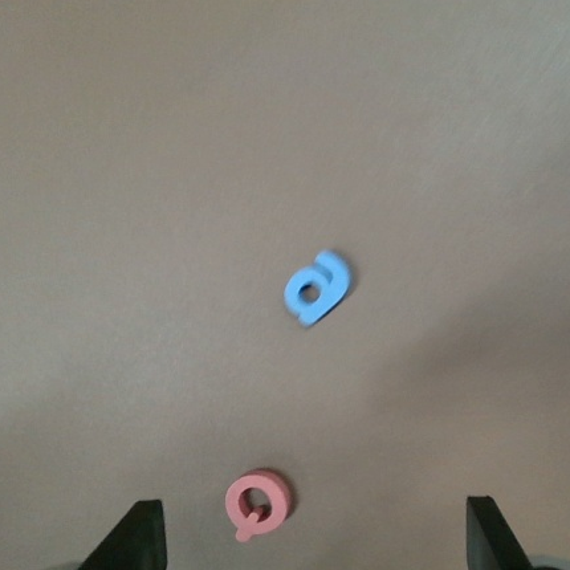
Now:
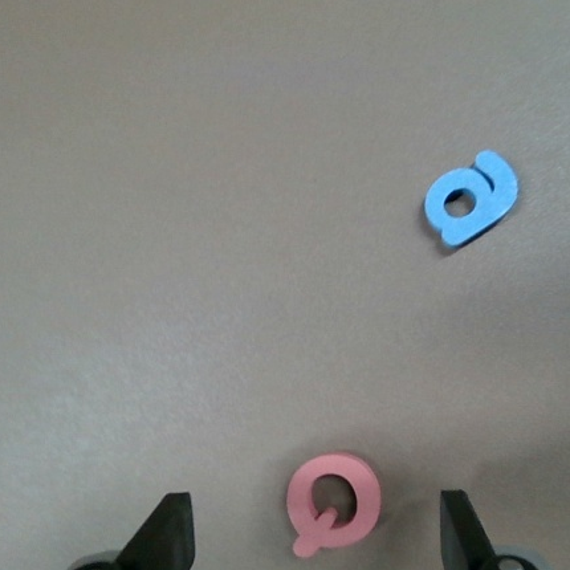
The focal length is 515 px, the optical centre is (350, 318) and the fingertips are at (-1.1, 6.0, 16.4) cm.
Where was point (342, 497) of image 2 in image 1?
[261, 501]
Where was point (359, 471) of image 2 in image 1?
[271, 483]
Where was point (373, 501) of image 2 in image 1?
[282, 502]
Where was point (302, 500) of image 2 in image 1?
[236, 505]
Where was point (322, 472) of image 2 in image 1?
[247, 486]
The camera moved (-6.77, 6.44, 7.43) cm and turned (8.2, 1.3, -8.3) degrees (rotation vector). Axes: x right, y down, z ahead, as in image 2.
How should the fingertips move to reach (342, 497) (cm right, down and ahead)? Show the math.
In image 1: (261, 501)
Lens distortion: small
Corrected for the turn = (261, 501) rotated by (-8.2, -1.3, 8.3) degrees = (210, 573)
Shift in x = 210 - 342 = -132 px
Pixels from centre = 210 - 350 = -140 px
Depth = (focal length * move right - pixels from centre * move ahead) / shift = (515 * (-6.77) - (-140) * 7.43) / (-132) = (-3486.55 - (-1040.2)) / (-132) = -2446.35 / (-132) = 18.5 cm
Right of the camera = (x - centre x) * depth / focal length = (342 - 350) * 18.5 / 515 = -0.3 cm
Down from the camera = (y - centre y) * depth / focal length = (497 - 318) * 18.5 / 515 = 6.4 cm
Offset = (right, down, depth) - fingertips = (-0.3, 6.4, 18.5) - (-1.1, 6.0, 16.4) = (0.8, 0.4, 2.1) cm
Between the fingers? no
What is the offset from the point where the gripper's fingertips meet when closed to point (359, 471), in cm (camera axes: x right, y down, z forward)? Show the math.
In image 1: (271, 483)
Lens distortion: small
Corrected for the turn = (271, 483) rotated by (-8.2, -1.3, 8.3) degrees = (224, 554)
Shift in x = 224 - 359 = -135 px
Pixels from centre = 224 - 350 = -126 px
Depth = (focal length * move right - pixels from centre * move ahead) / shift = (515 * (-6.77) - (-126) * 7.43) / (-135) = (-3486.55 - (-936.18)) / (-135) = -2550.37 / (-135) = 18.9 cm
Right of the camera = (x - centre x) * depth / focal length = (359 - 350) * 18.9 / 515 = 0.3 cm
Down from the camera = (y - centre y) * depth / focal length = (471 - 318) * 18.9 / 515 = 5.6 cm
Offset = (right, down, depth) - fingertips = (0.3, 5.6, 18.9) - (-1.1, 6.0, 16.4) = (1.4, -0.4, 2.5) cm
Between the fingers? no
